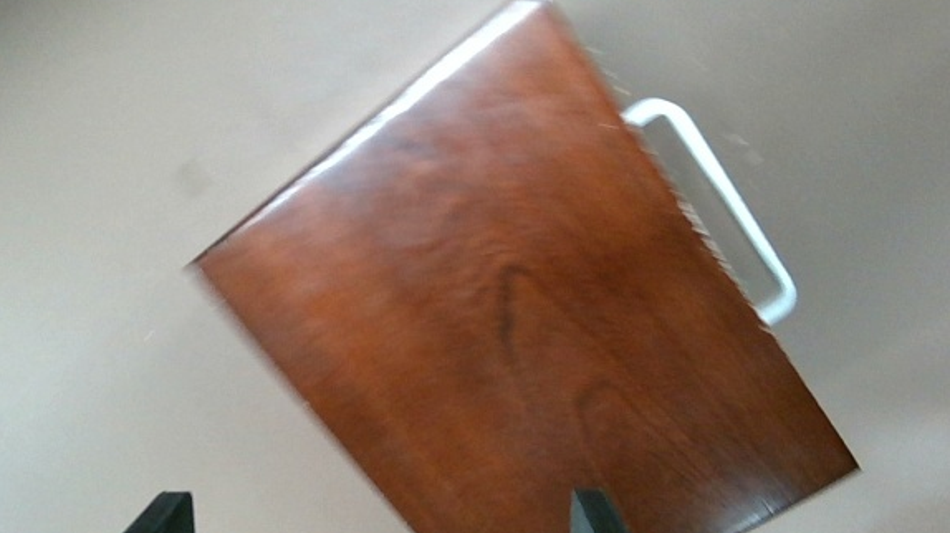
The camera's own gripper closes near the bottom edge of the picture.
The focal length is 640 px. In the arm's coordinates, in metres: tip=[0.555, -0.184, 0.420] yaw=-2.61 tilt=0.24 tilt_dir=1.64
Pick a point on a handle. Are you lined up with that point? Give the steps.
Handle: at (646, 110)
Spot straight below the gripper: (447, 269)
Offset right in the image ≈ 0.115 m
Offset up in the image ≈ 0.087 m
Image right, in the arm's axes = (cos(yaw), sin(yaw)) = (cos(-2.61), sin(-2.61)) = (-0.862, -0.507)
Image up, in the arm's axes = (-sin(yaw), cos(yaw)) = (0.507, -0.862)
Move = offset right * image right + offset up * image up = 0.115 * (-0.862, -0.507) + 0.087 * (0.507, -0.862) = (-0.055, -0.133) m
Goal = tip + move = (0.555, -0.184) + (-0.055, -0.133) = (0.500, -0.317) m
Length of the move = sqrt((-0.055)^2 + (-0.133)^2) = 0.144 m
Lined up (within 0.02 m)? 0.144 >= 0.02, so no
